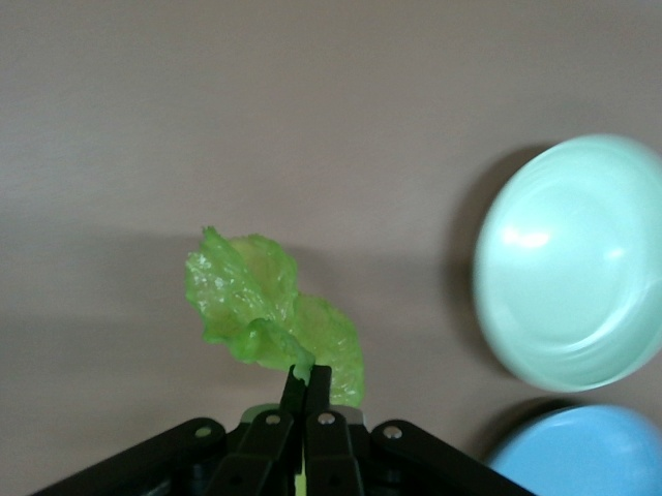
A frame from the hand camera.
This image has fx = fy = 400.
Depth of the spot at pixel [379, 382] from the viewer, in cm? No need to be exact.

31 cm

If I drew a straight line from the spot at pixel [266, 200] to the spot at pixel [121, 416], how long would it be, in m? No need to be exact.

0.17 m

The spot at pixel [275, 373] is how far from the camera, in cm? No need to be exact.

29 cm

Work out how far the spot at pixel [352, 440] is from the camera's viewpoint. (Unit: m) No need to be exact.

0.11 m

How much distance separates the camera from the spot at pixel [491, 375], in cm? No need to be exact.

33 cm

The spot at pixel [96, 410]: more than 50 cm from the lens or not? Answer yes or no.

No

